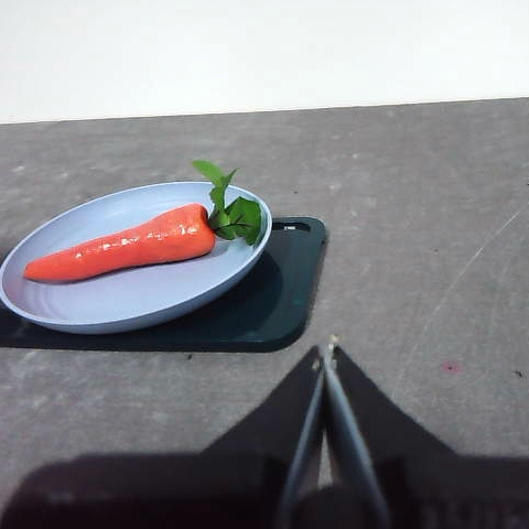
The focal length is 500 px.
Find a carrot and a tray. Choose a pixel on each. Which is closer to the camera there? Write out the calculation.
Carrot: at (180, 234), depth ≈ 37.4 cm
Tray: at (261, 314), depth ≈ 33.7 cm
Depths: 33.7 < 37.4
Answer: tray
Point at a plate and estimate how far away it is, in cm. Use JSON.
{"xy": [133, 298], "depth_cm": 36.0}
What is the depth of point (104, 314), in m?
0.348
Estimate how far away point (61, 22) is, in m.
0.730
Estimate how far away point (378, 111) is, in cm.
71.5
